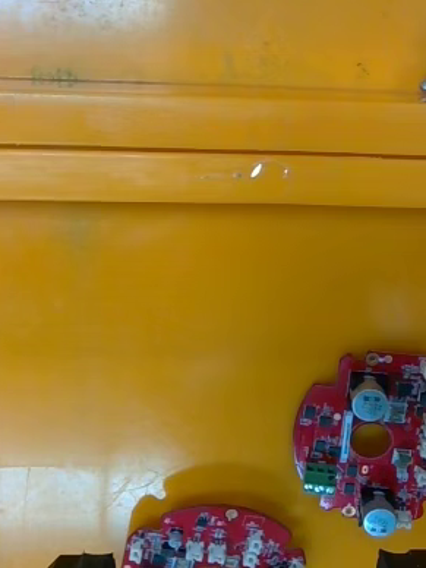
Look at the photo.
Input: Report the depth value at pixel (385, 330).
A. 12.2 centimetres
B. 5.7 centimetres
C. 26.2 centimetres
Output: C
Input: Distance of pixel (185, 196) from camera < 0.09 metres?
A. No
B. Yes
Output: A
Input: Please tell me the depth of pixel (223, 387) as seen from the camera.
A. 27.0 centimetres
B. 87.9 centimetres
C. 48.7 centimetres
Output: A
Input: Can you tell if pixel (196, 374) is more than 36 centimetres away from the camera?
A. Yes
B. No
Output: B
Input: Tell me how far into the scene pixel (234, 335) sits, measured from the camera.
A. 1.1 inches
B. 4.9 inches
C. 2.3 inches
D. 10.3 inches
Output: D
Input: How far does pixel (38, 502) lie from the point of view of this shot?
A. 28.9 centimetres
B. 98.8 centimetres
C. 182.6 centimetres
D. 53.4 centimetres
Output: A
